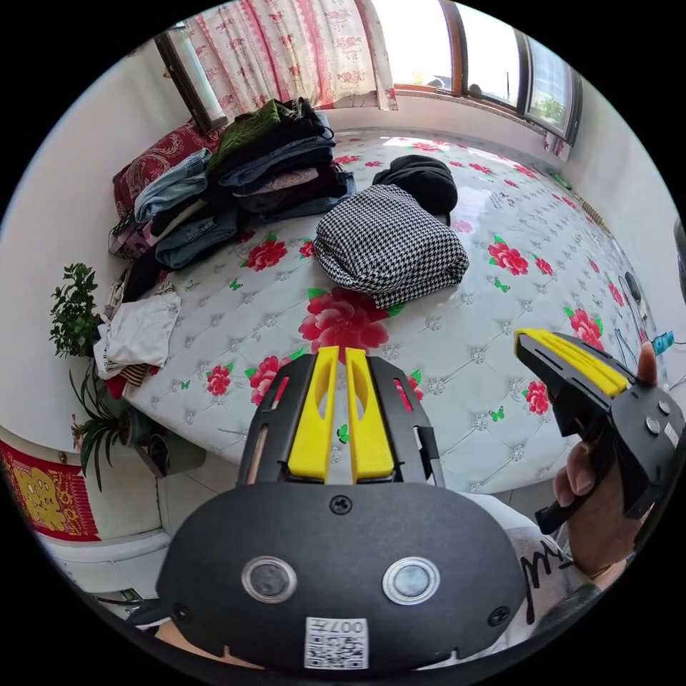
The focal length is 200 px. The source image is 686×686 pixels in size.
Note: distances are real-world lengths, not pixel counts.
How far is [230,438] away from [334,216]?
0.68 meters

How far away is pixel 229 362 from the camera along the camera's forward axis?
542 millimetres

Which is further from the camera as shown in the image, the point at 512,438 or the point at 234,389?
the point at 234,389

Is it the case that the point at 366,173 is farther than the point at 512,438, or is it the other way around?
the point at 366,173

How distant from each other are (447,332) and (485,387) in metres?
0.16

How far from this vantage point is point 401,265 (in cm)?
39.9

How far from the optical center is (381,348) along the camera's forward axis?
47.7 cm

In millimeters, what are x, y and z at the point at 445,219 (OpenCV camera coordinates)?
(358, -479, 597)

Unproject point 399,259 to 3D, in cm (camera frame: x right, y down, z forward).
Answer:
(11.2, -19.5, 40.1)

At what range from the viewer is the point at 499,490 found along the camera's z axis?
0.31 meters

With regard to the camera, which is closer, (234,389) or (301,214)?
(234,389)

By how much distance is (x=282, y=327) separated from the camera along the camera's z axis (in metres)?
0.55

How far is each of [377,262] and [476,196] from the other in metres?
0.78

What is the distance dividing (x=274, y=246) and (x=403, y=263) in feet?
1.80

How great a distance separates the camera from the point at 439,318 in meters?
0.48

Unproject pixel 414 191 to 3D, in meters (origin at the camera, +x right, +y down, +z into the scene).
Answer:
(0.233, -0.556, 0.551)

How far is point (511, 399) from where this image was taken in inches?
14.96

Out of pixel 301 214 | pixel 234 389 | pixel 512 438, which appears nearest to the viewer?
pixel 512 438

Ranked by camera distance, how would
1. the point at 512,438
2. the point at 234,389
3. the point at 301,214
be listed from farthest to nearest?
the point at 301,214 > the point at 234,389 > the point at 512,438

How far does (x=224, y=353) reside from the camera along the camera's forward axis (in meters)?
0.56

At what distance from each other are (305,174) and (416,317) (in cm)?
63.6

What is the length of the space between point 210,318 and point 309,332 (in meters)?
0.42

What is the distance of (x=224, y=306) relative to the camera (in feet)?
2.07
